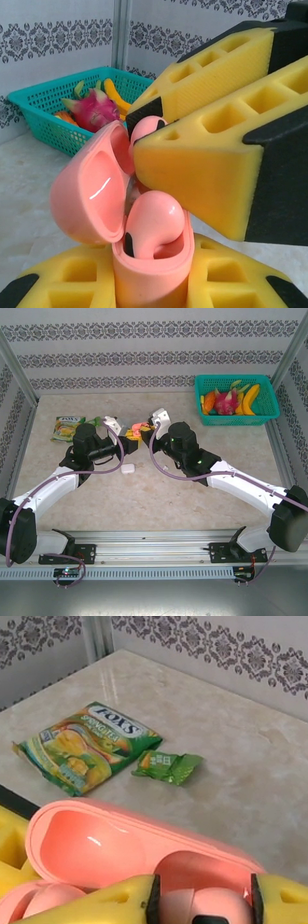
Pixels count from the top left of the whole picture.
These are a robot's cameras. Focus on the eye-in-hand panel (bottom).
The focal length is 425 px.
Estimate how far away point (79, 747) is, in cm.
54.1
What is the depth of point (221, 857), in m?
0.094
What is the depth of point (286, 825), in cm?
47.2
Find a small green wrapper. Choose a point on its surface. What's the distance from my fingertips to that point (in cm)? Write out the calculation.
Where the fingertips would meet: at (206, 898), depth: about 9.3 cm
Small green wrapper: at (168, 764), depth: about 52.4 cm
Ahead = object depth - fingertip depth = 52.4 - 9.3 = 43.1 cm
Right of the fingertips: about -4.4 cm
Down from the fingertips: about -0.3 cm
Total distance = sqrt(ahead^2 + right^2 + down^2) = sqrt(43.1^2 + (-4.4)^2 + (-0.3)^2) = 43.3 cm
